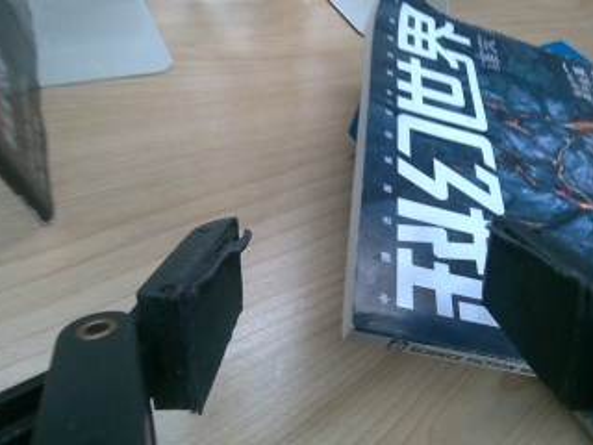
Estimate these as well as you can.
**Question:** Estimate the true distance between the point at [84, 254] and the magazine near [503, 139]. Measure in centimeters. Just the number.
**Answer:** 17.4

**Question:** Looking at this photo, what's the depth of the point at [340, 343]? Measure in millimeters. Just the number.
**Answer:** 156

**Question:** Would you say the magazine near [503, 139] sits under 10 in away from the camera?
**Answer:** Yes.

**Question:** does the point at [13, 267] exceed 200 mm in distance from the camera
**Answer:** No.

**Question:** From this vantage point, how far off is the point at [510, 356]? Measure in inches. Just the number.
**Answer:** 4.1

